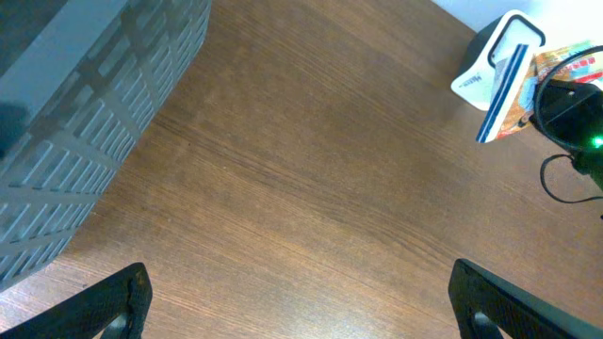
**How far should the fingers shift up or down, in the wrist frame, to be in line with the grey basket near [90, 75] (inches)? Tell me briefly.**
Approximately 1.8 inches up.

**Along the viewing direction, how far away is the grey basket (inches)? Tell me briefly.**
Roughly 6.3 inches.

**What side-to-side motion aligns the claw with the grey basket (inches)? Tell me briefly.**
About 4.4 inches to the left.

